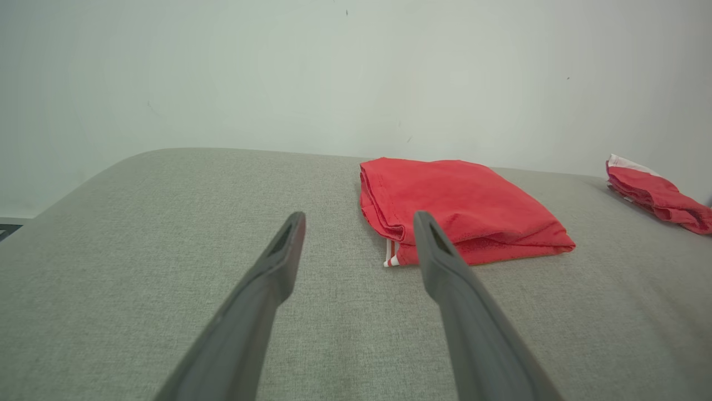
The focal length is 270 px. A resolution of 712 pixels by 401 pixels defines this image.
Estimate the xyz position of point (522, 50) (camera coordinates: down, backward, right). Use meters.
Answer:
(-0.312, -0.588, 0.365)

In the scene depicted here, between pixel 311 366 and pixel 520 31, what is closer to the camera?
pixel 311 366

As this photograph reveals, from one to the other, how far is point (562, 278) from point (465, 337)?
254 millimetres

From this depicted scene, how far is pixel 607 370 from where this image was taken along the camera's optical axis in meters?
0.185

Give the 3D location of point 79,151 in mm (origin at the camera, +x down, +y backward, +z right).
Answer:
(-98, -616, -649)

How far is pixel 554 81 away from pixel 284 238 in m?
0.775

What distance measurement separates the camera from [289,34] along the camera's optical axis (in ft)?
1.769

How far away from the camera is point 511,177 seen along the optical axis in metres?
0.468

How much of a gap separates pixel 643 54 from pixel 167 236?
0.996 meters

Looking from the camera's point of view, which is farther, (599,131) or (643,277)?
(599,131)

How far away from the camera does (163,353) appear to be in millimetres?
169

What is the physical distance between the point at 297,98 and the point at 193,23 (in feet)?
0.778

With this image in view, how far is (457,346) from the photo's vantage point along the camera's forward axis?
0.218 feet

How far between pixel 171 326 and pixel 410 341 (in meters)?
0.164

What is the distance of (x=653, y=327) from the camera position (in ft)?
0.709

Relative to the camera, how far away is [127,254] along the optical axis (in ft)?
0.756

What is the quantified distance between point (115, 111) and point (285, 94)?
1.232 ft

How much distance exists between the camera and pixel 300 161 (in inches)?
16.66

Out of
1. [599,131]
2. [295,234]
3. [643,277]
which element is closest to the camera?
[295,234]

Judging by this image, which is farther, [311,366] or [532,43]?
[532,43]

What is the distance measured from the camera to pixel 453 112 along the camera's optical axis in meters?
0.641

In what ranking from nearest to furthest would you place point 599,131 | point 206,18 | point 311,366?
point 311,366, point 206,18, point 599,131

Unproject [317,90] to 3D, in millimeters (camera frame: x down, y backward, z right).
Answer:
(-222, -592, -82)
